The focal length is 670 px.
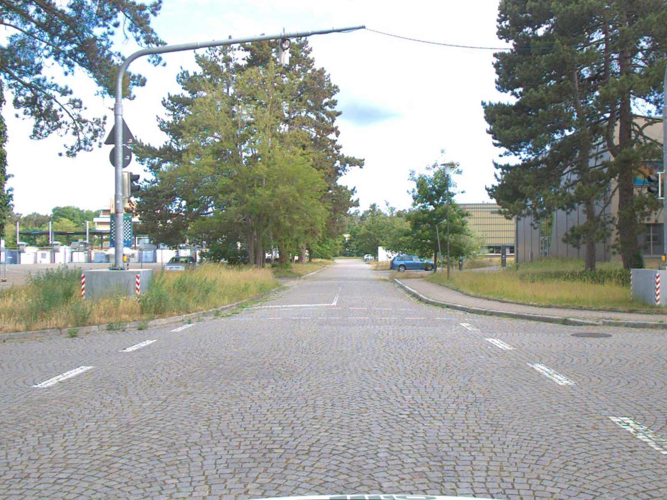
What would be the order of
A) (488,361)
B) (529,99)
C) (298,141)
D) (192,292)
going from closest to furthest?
(488,361)
(192,292)
(529,99)
(298,141)

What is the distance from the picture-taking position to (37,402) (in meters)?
7.11

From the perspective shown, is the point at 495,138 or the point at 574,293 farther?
the point at 495,138

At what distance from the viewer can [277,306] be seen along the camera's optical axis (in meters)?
20.1

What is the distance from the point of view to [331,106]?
61.9 m

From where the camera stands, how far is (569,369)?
28.1 ft

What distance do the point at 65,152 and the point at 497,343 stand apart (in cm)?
1785

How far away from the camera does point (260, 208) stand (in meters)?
45.5

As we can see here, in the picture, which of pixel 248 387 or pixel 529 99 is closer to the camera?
pixel 248 387

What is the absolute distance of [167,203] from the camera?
5255cm

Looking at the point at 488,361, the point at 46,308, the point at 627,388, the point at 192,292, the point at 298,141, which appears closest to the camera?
the point at 627,388

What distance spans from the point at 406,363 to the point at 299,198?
35.0 metres

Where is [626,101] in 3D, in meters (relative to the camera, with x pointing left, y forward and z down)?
(-14.21, 32.33, -6.87)

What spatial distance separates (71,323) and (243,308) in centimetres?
665

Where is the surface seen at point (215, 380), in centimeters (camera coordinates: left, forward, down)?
(142, 812, 149)

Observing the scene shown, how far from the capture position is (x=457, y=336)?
12.1 metres

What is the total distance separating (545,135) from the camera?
30.2 m

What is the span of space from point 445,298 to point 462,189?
21.6m

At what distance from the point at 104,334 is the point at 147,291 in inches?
142

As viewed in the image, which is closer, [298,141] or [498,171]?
[498,171]

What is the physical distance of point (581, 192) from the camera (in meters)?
28.4

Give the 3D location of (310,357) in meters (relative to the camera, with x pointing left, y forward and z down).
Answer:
(0.33, 9.65, 1.46)

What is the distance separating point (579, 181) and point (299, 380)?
26.6 m
